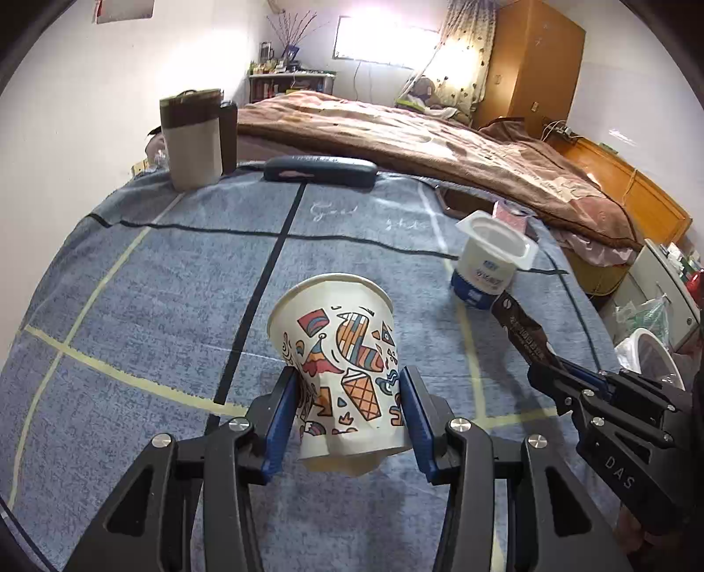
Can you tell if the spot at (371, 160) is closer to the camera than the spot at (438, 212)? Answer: Nope
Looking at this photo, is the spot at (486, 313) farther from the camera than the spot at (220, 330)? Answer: Yep
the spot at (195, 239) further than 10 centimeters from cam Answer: Yep
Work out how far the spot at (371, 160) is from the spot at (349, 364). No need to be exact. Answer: Roughly 61 centimeters
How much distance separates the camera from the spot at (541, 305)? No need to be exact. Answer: Roughly 22 centimeters
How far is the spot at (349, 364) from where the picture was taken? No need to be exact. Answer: Roughly 10 centimeters
